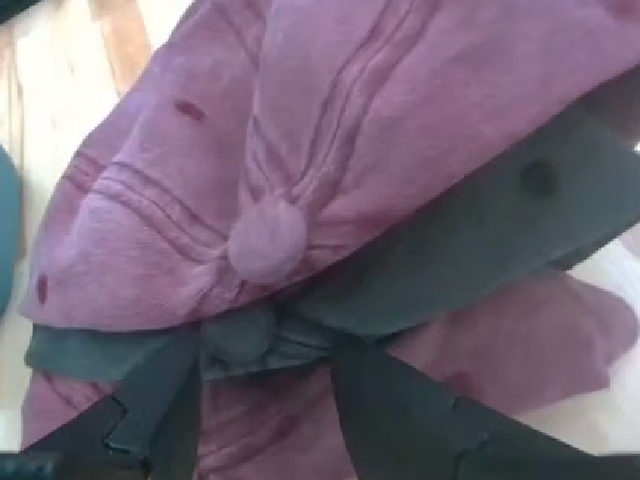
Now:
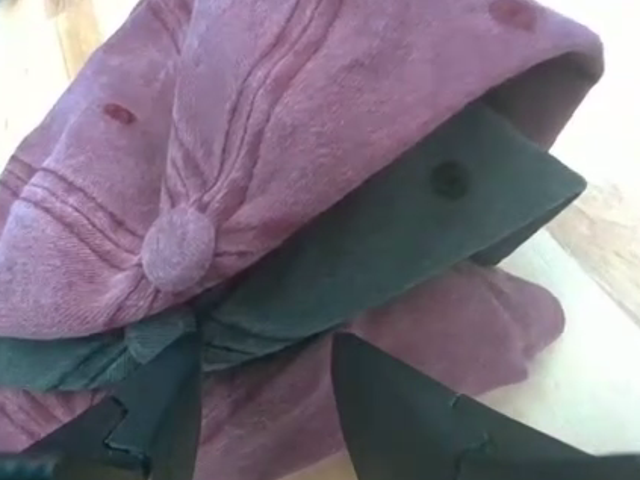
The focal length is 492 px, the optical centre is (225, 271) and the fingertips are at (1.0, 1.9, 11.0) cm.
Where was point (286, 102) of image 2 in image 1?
[385, 95]
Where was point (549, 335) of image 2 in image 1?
[627, 343]
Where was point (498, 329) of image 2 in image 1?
[578, 335]
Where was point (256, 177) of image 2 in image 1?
[351, 171]
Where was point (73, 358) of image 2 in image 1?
[146, 350]
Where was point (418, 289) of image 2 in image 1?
[500, 291]
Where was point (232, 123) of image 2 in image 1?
[324, 117]
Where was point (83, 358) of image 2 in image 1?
[157, 350]
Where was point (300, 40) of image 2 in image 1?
[396, 33]
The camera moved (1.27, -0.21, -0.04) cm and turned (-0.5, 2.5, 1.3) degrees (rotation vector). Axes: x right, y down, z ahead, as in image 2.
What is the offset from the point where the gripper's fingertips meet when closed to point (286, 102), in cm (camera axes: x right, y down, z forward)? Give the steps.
Match in image 1: (385, 95)
Lens distortion: small
Without the rotation = (385, 95) rotated by (0.5, -2.5, -1.3) degrees = (358, 89)
Shift in x = 358 - 286 = 72 px
Pixels from centre = 358 - 225 = 133 px
Depth = (focal length * move right - pixels from centre * move ahead) / shift = (492 * 1.27 - 133 * (-0.04)) / 72 = (624.84 - (-5.32)) / 72 = 630.16 / 72 = 8.8 cm
Right of the camera = (x - centre x) * depth / focal length = (286 - 225) * 8.8 / 492 = 1.1 cm
Down from the camera = (y - centre y) * depth / focal length = (102 - 271) * 8.8 / 492 = -3.0 cm
From the fingertips = (right, down, depth) - fingertips = (1.1, -3.0, 8.8) - (1.0, 1.9, 11.0) = (0.1, -4.9, -2.2) cm
Between the fingers? no
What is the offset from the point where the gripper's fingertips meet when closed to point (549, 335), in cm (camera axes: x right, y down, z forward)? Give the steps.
Match in image 1: (627, 343)
Lens distortion: small
Without the rotation = (627, 343) rotated by (0.5, -2.5, -1.3) degrees = (593, 328)
Shift in x = 593 - 549 = 44 px
Pixels from centre = 593 - 225 = 368 px
Depth = (focal length * move right - pixels from centre * move ahead) / shift = (492 * 1.27 - 368 * (-0.04)) / 44 = (624.84 - (-14.72)) / 44 = 639.56 / 44 = 14.5 cm
Right of the camera ~ 9.7 cm
Down from the camera ~ 1.9 cm
From the fingertips = (right, down, depth) - fingertips = (9.7, 1.9, 14.5) - (1.0, 1.9, 11.0) = (8.7, 0.0, 3.5) cm
Between the fingers? no
